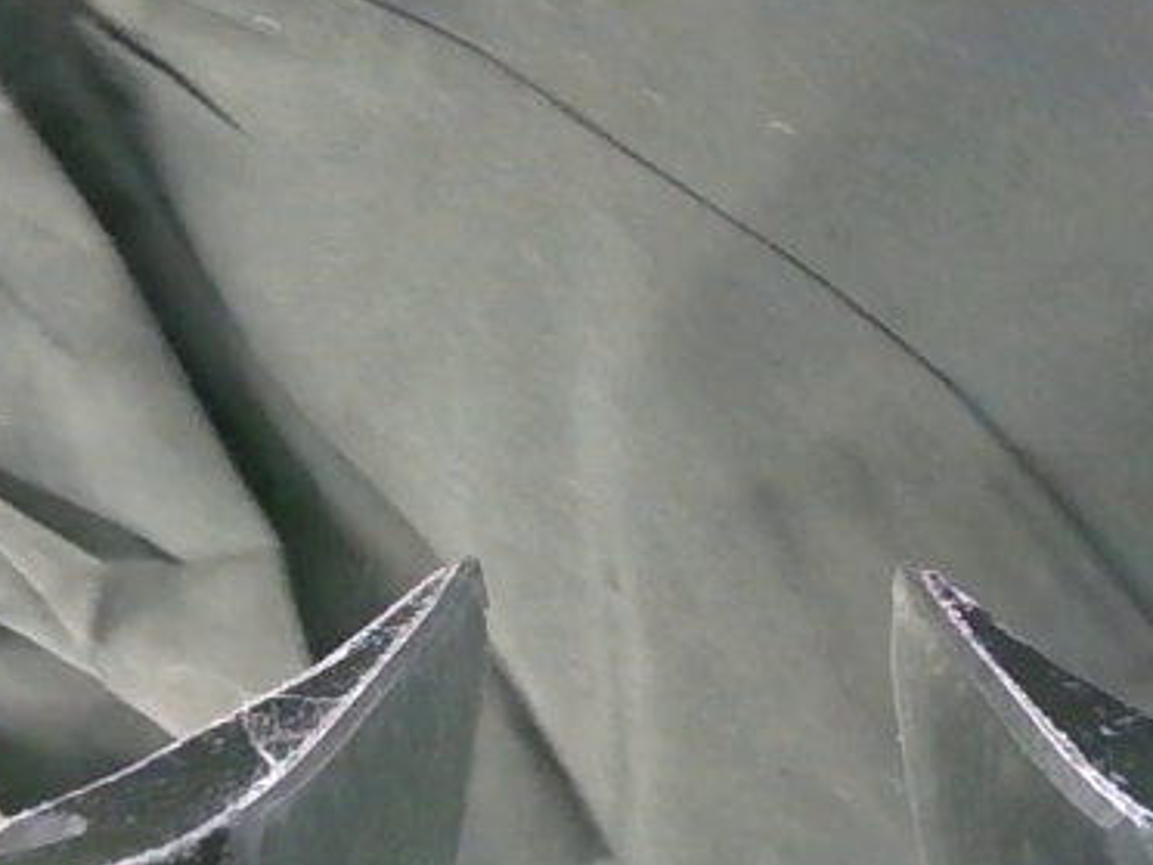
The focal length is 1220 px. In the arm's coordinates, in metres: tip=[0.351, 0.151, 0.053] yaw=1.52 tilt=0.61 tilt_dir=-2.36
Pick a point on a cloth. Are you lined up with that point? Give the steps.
Cloth: pixel (615, 144)
Spot straight below the gripper: (815, 460)
Gap right in the image ≈ -0.032 m
Gap up in the image ≈ 0.044 m
Image right, in the arm's axes = (cos(yaw), sin(yaw)) = (cos(1.52), sin(1.52)) = (0.051, 0.999)
Image up, in the arm's axes = (-sin(yaw), cos(yaw)) = (-0.999, 0.051)
Move = gap right * image right + gap up * image up = -0.032 * (0.051, 0.999) + 0.044 * (-0.999, 0.051) = (-0.046, -0.030) m
Goal = tip + move = (0.351, 0.151) + (-0.046, -0.030) = (0.305, 0.121) m
Distance to move = sqrt((-0.046)^2 + (-0.030)^2) = 0.055 m
Lined up (within 0.02 m)? 0.055 >= 0.02, so no
